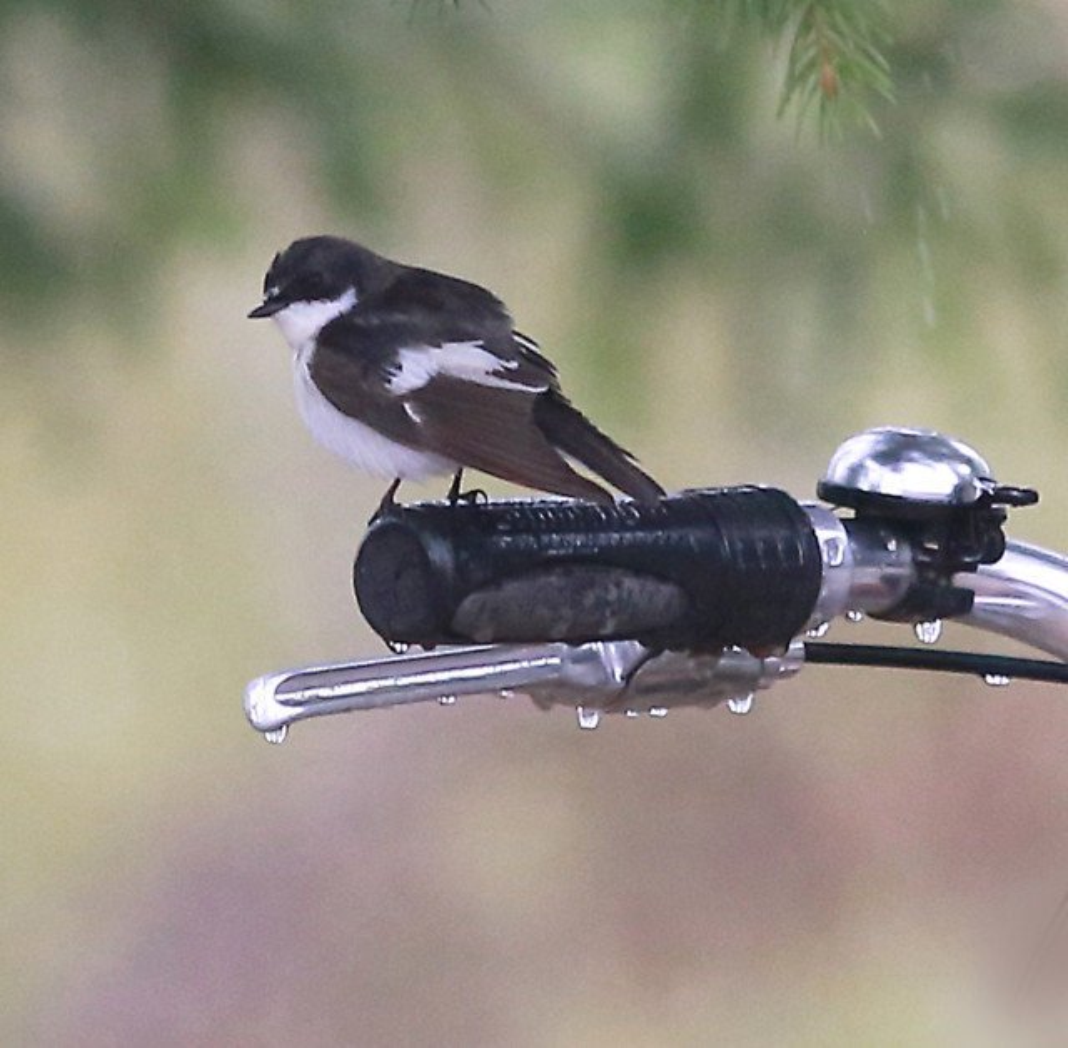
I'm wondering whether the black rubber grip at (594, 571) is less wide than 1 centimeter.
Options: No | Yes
No
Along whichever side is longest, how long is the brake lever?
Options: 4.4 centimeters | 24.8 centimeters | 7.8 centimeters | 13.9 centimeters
13.9 centimeters
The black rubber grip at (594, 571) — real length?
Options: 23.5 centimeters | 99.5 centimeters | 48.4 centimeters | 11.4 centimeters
11.4 centimeters
